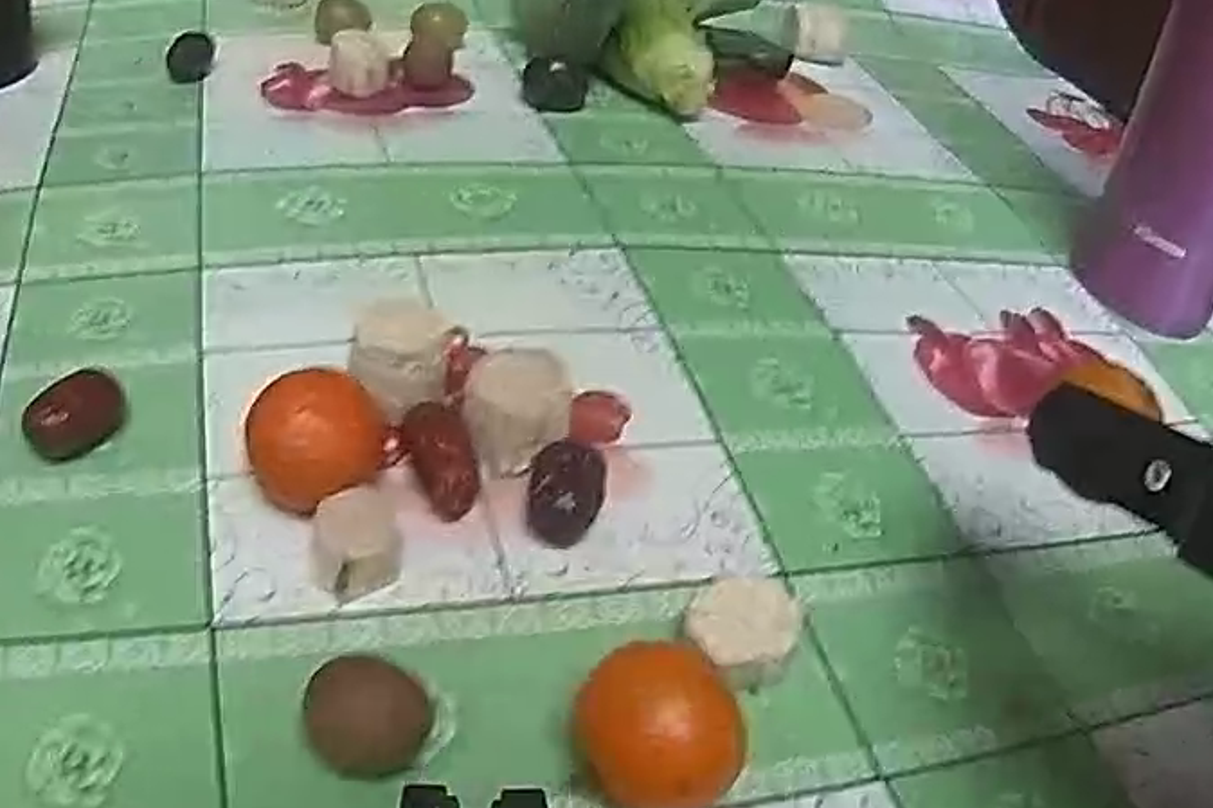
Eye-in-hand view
(1) Would the kiwi turn out narrow enough for fingers spreading to 1.3 cm? Return JSON.
Solution: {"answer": false}
(2) Is it left or right that the kiwi needs to move in order to be horizontally centred in the image? Return JSON.
Solution: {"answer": "right"}
